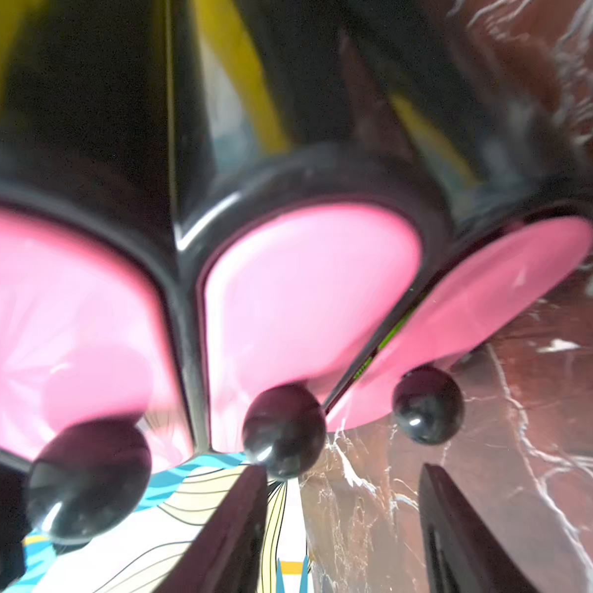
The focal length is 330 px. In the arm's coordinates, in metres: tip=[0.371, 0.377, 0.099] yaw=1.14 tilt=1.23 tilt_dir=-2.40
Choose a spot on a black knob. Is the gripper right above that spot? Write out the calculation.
Black knob: at (284, 423)
Going straight down, the gripper lands at: (553, 429)
Error right in the picture ≈ -0.024 m
Error up in the picture ≈ 0.008 m
Picture right, in the arm's axes = (cos(yaw), sin(yaw)) = (cos(1.14), sin(1.14)) = (0.418, 0.909)
Picture up, in the arm's axes = (-sin(yaw), cos(yaw)) = (-0.909, 0.418)
Move = error right × picture right + error up × picture up = -0.024 × (0.418, 0.909) + 0.008 × (-0.909, 0.418) = (-0.017, -0.018) m
Target = tip + move = (0.371, 0.377) + (-0.017, -0.018) = (0.354, 0.359) m
Distance to move = √((-0.017)² + (-0.018)²) = 0.025 m
Lined up (within 0.02 m)? 0.025 ≥ 0.02, so no
